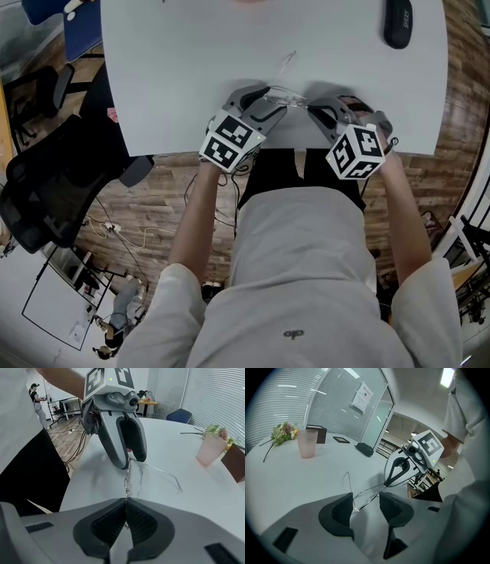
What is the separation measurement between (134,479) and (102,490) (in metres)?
0.071

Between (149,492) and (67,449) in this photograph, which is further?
(67,449)

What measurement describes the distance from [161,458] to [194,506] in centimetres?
15.1

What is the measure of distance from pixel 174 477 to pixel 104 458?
190 millimetres

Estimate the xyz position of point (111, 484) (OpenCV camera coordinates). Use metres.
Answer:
(-0.023, 0.040, 0.173)

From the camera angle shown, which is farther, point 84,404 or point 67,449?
point 67,449

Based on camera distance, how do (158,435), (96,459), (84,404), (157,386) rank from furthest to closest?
(157,386), (158,435), (96,459), (84,404)

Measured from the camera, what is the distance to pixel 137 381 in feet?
6.685

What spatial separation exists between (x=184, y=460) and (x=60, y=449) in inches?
78.19

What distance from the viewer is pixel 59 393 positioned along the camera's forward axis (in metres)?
2.239

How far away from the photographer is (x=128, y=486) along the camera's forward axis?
6.77 inches

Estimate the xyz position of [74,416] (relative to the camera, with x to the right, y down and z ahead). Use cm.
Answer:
(-221.0, -218.9, 307.7)

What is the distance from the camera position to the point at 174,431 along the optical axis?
0.372m

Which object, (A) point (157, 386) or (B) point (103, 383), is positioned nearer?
(B) point (103, 383)

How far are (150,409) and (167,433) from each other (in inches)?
97.24

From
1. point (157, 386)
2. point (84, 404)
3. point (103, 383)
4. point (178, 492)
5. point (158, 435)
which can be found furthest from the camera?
point (157, 386)

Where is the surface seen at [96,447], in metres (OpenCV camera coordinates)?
(-0.084, -0.059, 0.258)

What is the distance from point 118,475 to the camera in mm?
191

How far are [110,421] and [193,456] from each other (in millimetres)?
301

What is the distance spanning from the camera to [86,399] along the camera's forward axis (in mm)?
107

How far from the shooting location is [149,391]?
6.525ft

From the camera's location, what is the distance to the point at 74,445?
1.560m

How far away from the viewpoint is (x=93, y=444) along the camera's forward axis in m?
0.271
